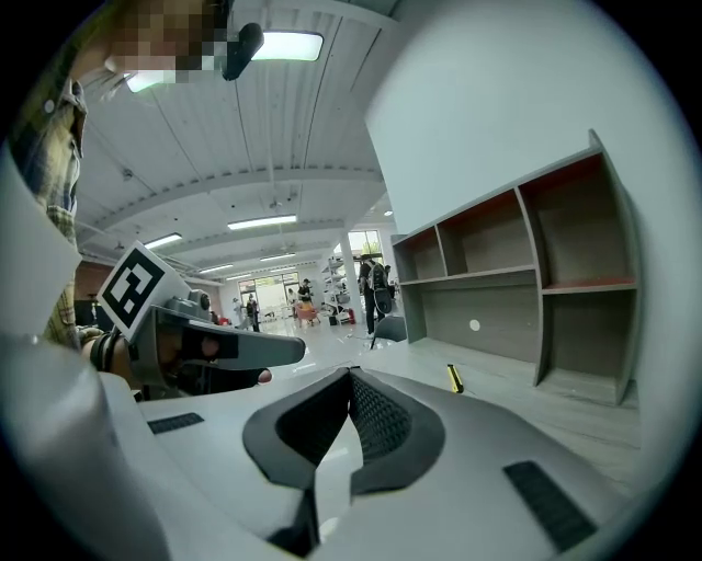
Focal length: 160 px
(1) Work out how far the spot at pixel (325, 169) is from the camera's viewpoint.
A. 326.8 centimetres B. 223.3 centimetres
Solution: B
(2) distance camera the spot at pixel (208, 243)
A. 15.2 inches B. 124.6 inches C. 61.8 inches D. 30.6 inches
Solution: B
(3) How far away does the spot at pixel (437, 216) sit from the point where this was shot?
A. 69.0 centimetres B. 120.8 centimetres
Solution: A
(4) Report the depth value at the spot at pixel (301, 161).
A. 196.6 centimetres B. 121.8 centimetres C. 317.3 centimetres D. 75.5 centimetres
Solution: A
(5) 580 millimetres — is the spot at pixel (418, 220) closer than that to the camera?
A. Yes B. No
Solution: B
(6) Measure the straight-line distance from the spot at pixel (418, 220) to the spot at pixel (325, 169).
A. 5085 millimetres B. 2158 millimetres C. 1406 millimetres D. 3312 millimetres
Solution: B
